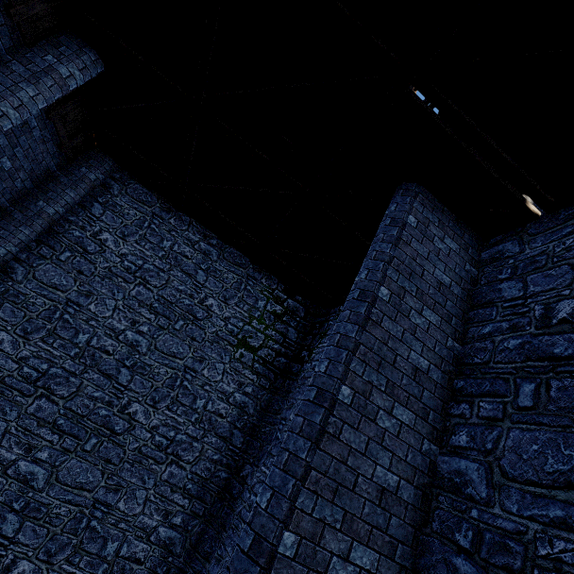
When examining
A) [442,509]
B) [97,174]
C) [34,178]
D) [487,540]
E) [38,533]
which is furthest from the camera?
[97,174]

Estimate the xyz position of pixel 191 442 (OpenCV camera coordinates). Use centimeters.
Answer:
(-258, 419, 819)

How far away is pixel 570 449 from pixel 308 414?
2.45 meters

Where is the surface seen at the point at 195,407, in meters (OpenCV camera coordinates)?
(-2.54, 3.36, 8.47)

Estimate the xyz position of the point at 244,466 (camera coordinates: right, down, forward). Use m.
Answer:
(-1.16, 4.85, 8.20)

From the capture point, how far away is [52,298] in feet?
25.7

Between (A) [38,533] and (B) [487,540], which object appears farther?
(A) [38,533]

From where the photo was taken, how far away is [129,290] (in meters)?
8.61

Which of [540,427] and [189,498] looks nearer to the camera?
[540,427]

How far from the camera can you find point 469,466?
11.2 ft

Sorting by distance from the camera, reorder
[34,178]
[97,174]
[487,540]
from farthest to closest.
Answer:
[97,174] → [34,178] → [487,540]

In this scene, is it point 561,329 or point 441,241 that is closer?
point 561,329

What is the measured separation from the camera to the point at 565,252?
4.01 m

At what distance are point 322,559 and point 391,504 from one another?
37.6 inches

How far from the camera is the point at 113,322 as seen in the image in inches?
324

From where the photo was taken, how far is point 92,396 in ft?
24.9

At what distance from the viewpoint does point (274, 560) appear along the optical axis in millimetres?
2781

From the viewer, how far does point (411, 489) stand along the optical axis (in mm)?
3539

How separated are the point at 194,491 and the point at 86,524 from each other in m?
2.35

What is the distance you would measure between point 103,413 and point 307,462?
665cm

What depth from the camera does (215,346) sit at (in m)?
9.13

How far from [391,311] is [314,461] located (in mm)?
2127

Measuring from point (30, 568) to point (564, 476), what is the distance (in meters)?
9.62
